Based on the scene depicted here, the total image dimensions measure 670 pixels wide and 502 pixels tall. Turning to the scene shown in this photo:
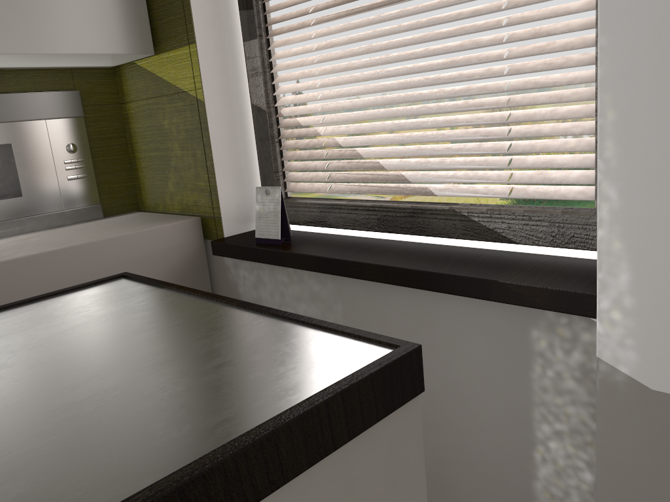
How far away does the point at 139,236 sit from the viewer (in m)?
1.82

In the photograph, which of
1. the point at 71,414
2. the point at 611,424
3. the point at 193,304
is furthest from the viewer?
the point at 611,424

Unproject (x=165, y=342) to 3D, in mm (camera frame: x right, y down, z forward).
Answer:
(-203, 109, 696)

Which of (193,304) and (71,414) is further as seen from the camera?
(193,304)

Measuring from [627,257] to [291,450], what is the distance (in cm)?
70

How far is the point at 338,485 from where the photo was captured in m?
0.54

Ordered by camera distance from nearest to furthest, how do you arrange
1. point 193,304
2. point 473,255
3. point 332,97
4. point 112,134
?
1. point 193,304
2. point 473,255
3. point 332,97
4. point 112,134

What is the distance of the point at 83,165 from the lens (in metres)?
2.11

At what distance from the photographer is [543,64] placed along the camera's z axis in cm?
127

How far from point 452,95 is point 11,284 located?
49.7 inches

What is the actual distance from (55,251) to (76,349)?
106 centimetres

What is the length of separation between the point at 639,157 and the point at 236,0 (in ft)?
4.70

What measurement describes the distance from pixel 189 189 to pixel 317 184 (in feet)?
1.55

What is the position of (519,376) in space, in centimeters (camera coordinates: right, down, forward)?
(40, 27, 126)

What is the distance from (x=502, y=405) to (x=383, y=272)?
0.40 m

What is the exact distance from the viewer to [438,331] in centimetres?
139

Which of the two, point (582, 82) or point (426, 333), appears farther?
point (426, 333)

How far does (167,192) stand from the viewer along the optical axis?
2117 millimetres

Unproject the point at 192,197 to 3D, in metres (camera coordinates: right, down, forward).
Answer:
(-0.49, -0.19, 2.01)

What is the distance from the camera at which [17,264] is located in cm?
157

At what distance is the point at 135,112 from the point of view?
7.05ft

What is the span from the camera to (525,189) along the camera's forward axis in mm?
1366

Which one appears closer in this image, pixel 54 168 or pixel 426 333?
pixel 426 333
